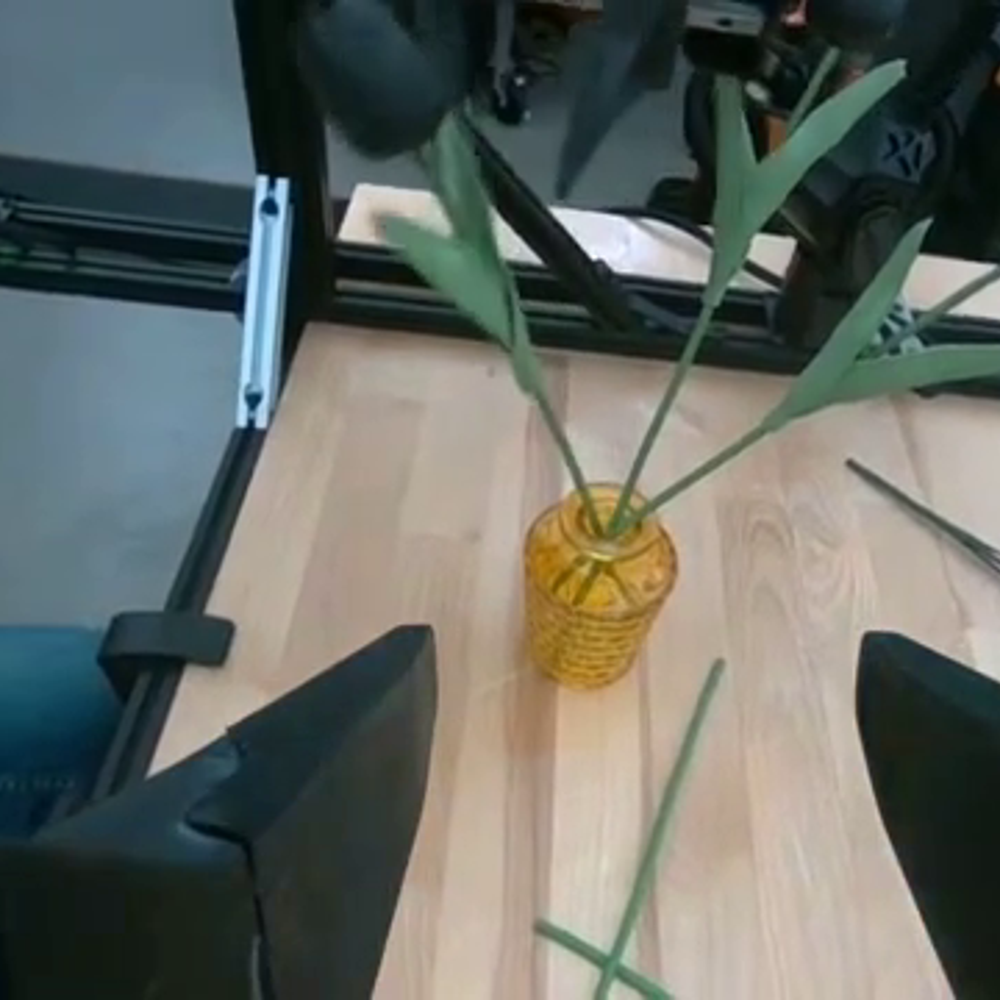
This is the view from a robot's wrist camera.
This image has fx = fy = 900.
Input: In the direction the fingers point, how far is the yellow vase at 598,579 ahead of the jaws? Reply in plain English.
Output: Along the tool axis, the yellow vase at 598,579 sits beyond the tool tip by 27.1 centimetres.
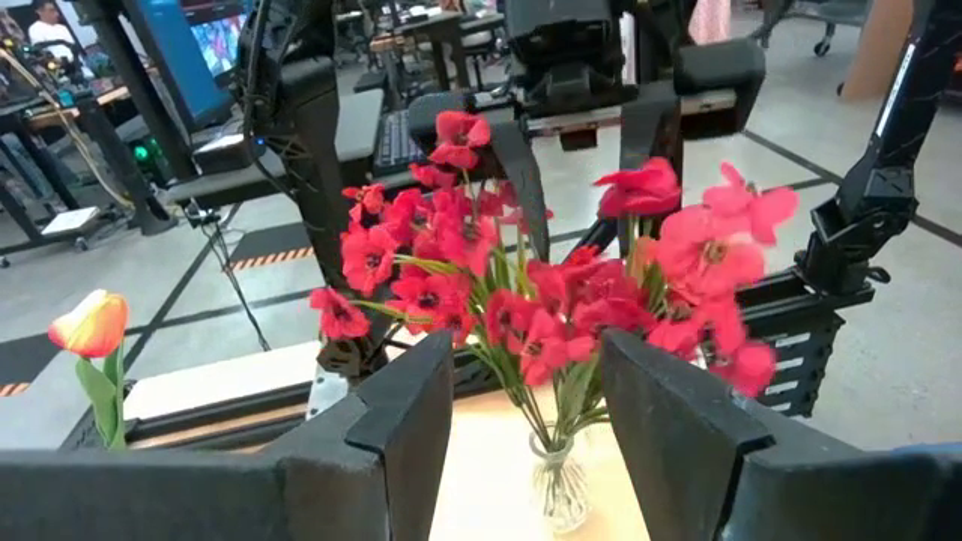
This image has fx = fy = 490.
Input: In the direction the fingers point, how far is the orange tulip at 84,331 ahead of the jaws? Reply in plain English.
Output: Along the tool axis, the orange tulip at 84,331 sits beyond the tool tip by 17.4 centimetres.
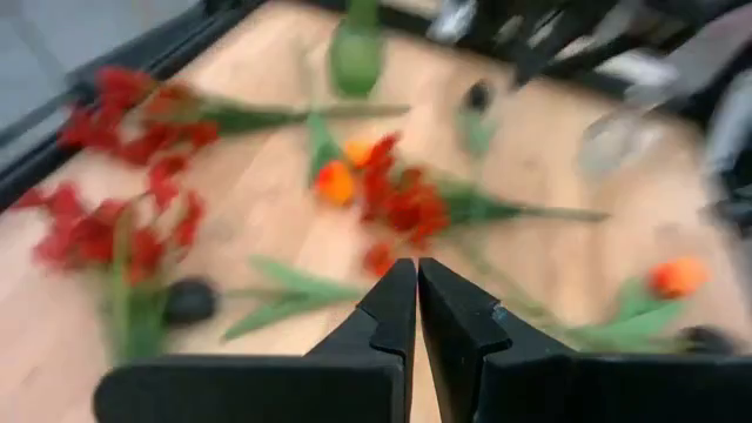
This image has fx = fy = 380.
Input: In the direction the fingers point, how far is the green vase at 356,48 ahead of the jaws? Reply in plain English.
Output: Along the tool axis, the green vase at 356,48 sits beyond the tool tip by 40.2 centimetres.
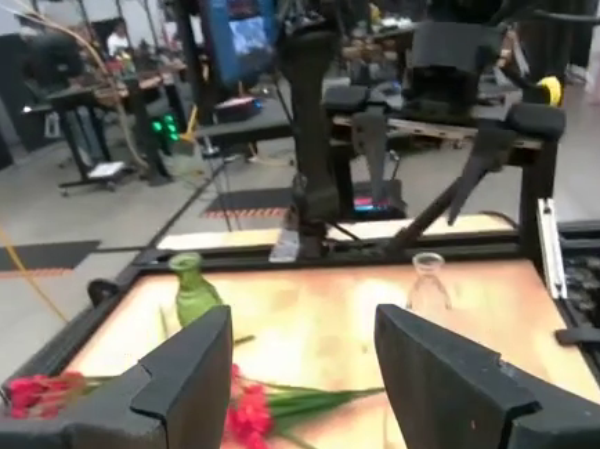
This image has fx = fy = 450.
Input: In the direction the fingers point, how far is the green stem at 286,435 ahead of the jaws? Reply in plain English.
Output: Along the tool axis, the green stem at 286,435 sits beyond the tool tip by 31.6 centimetres.
